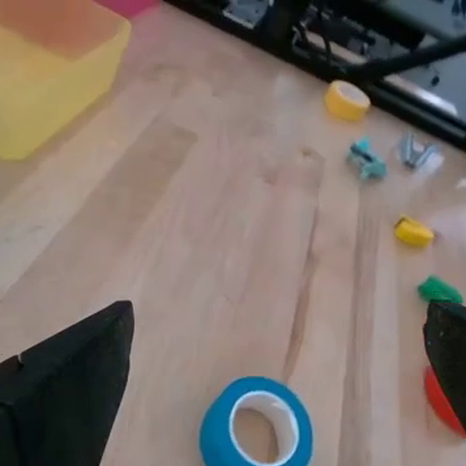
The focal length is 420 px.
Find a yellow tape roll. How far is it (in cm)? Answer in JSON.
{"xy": [346, 99], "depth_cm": 57.0}
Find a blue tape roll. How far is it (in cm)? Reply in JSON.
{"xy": [256, 393], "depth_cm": 24.9}
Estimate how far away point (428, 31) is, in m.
0.866
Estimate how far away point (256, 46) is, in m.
0.638
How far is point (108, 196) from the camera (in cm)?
34.0
